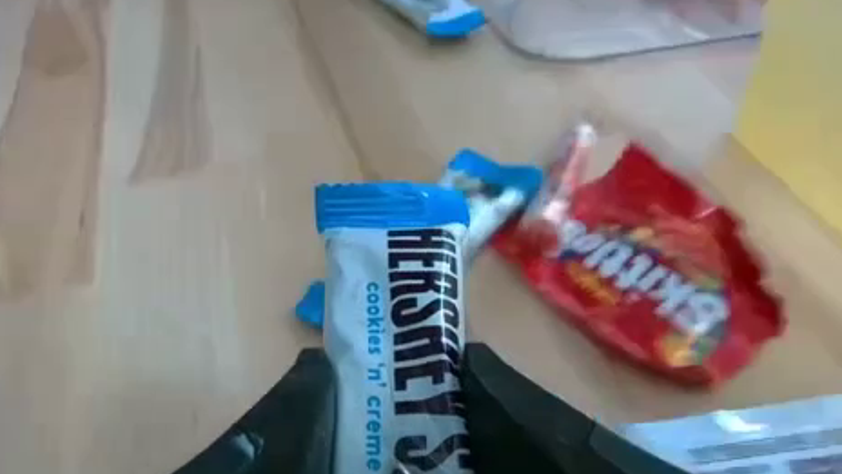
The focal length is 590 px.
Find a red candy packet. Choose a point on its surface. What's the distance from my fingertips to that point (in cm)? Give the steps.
Where the fingertips would meet: pixel (406, 381), depth ~ 10.9 cm
Red candy packet: pixel (626, 247), depth ~ 18.2 cm
Ahead = object depth - fingertip depth = 18.2 - 10.9 = 7.3 cm
Right of the fingertips ~ 7.5 cm
Down from the fingertips ~ -2.8 cm
Straight-line distance = sqrt(ahead**2 + right**2 + down**2) = sqrt(7.3**2 + 7.5**2 + (-2.8)**2) = 10.8 cm
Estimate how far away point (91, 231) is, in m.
0.204
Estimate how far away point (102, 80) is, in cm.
27.1
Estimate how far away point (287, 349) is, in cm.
16.9
